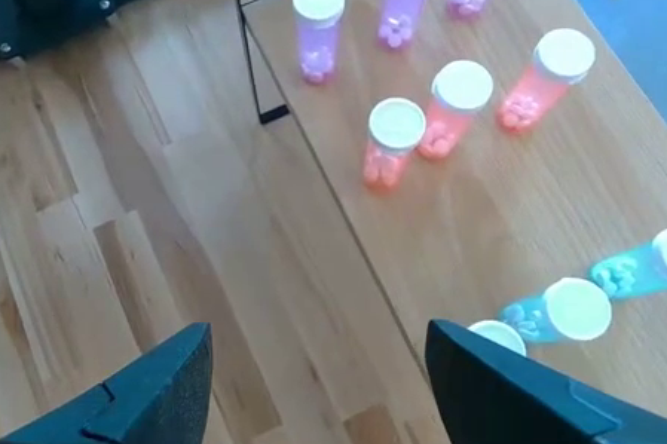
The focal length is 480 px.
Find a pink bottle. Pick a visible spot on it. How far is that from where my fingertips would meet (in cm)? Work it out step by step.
Where the fingertips would meet: at (327, 339), depth ≈ 10.9 cm
Pink bottle: at (563, 55), depth ≈ 23.1 cm
Forward = object depth − fingertip depth = 23.1 − 10.9 = 12.2 cm
Right of the fingertips ≈ 12.7 cm
Down from the fingertips ≈ -11.7 cm
Total distance = √(forward² + right² + down²) = √(12.2² + 12.7² + (-11.7)²) = 21.1 cm
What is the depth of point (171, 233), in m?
0.441
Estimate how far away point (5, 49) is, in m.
0.469
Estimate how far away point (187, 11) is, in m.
0.499
